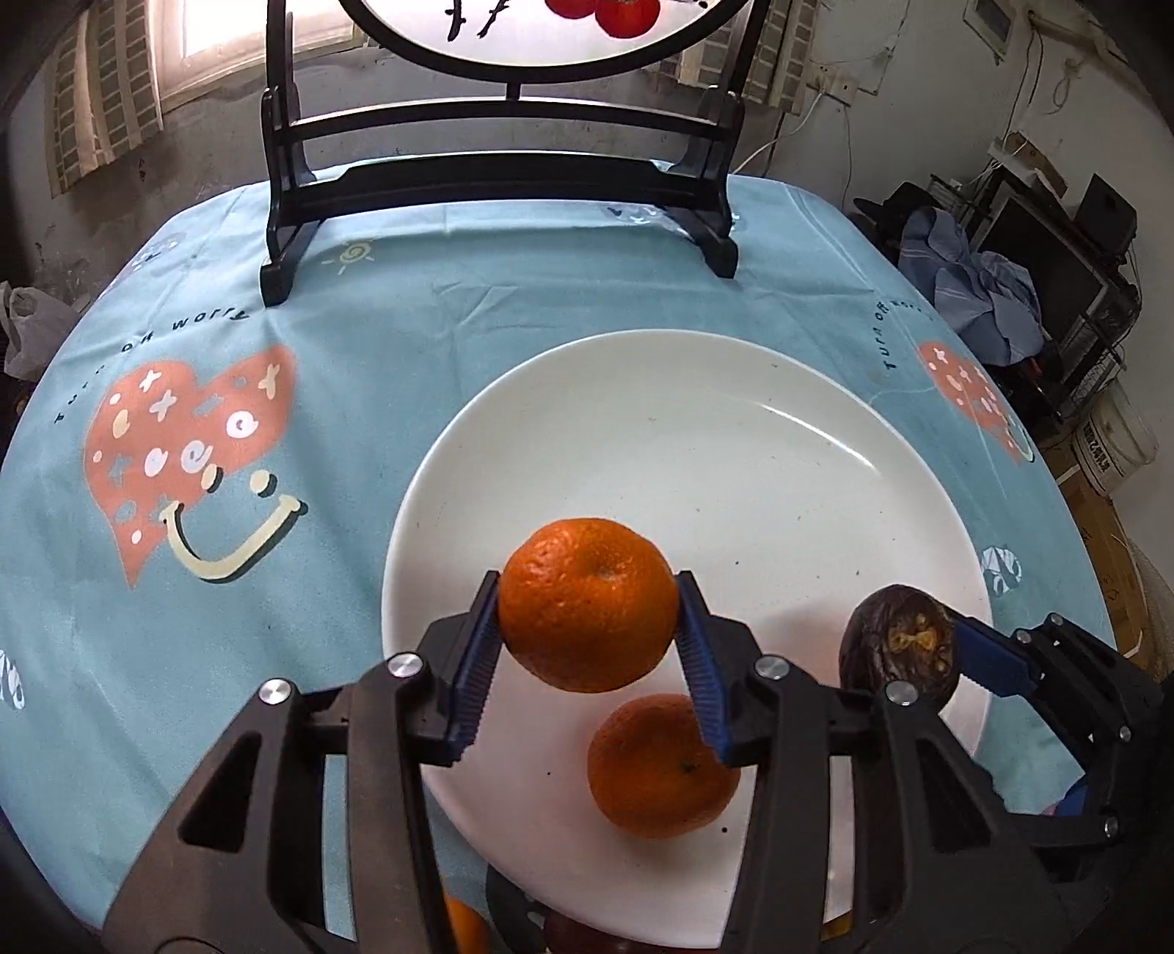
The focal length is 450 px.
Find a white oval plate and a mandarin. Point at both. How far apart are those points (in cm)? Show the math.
White oval plate: at (768, 485), depth ~ 20.3 cm
Mandarin: at (585, 594), depth ~ 9.5 cm
Gap in the image plane ~ 8.9 cm
Depth gap = 20.3 - 9.5 = 10.8 cm
Straight-line distance = sqrt(gap in the image plane**2 + depth gap**2) = sqrt(8.9**2 + 10.8**2) = 14.0 cm
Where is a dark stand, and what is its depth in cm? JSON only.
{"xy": [690, 190], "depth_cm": 32.9}
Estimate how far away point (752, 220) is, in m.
0.410
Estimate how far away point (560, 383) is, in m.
0.190
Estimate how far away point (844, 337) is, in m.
0.296
